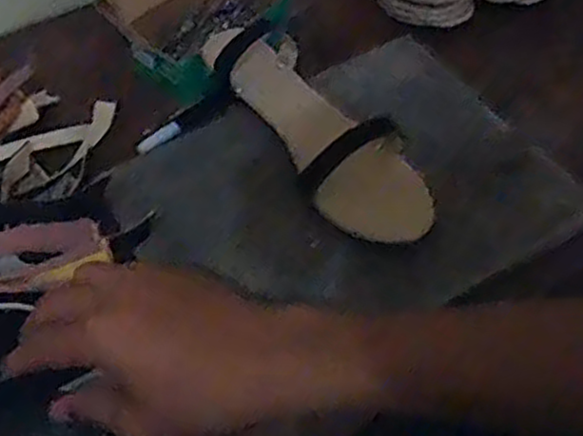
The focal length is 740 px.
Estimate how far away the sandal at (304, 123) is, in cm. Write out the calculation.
Edges: (238, 28), (401, 244)
True size ~ 19.1 cm
Apparent size = sqrt((401 - 238)**2 + (244 - 28)**2) = 271 px
Depth = focal length * true size / apparent size = 740 * 19.1 / 271 = 52.2 cm
